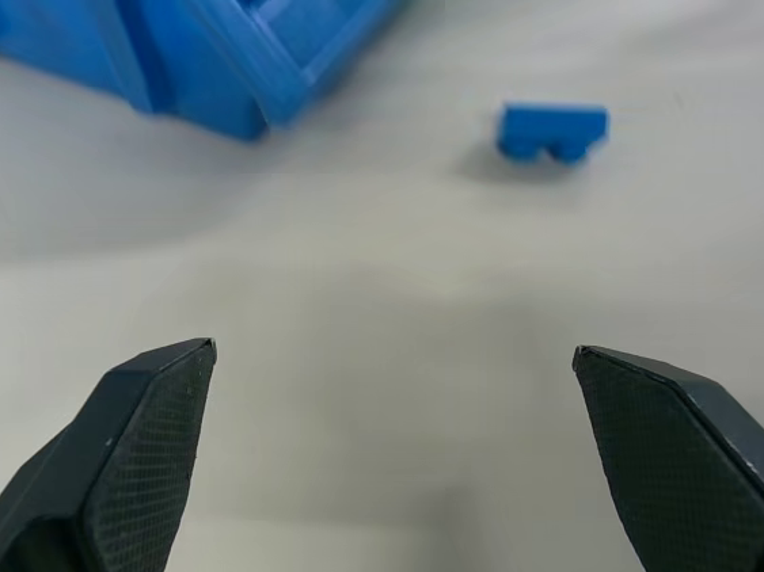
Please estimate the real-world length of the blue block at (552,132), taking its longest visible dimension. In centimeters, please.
3.2 centimeters
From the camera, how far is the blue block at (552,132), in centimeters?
16.1 centimeters
